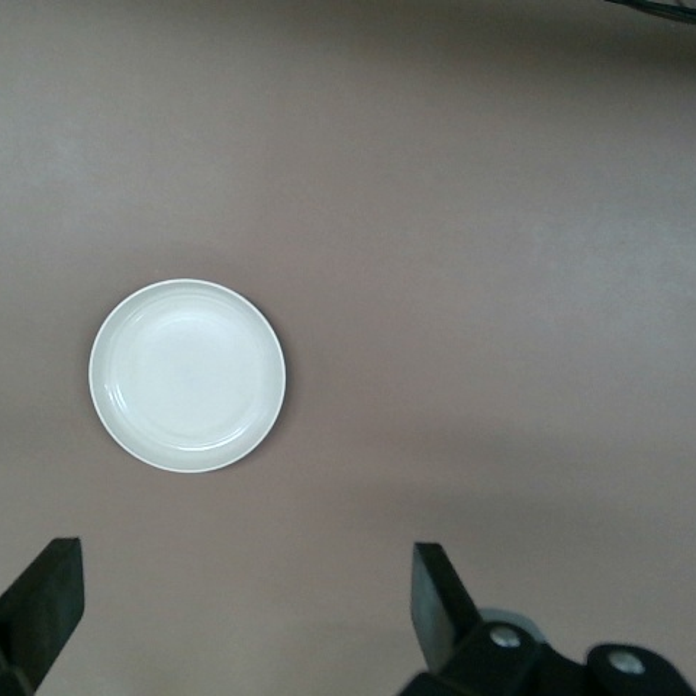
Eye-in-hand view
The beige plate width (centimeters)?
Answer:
About 20.0 cm
